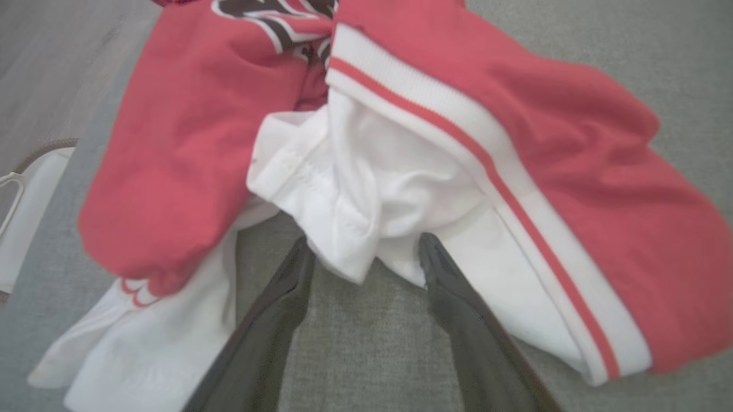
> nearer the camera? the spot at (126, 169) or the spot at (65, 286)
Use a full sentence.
Between the spot at (126, 169) and the spot at (65, 286), the one that comes first in depth is the spot at (126, 169).
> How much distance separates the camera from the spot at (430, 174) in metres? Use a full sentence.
The depth of the spot at (430, 174) is 0.086 meters.
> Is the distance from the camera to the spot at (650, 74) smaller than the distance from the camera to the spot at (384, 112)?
No
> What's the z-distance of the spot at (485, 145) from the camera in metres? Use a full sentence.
The spot at (485, 145) sits 0.087 meters from the camera.
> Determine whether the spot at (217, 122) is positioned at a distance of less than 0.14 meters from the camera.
Yes
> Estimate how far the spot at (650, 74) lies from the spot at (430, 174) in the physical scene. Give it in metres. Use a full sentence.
Going straight from the spot at (430, 174) to the spot at (650, 74) covers 0.139 meters.
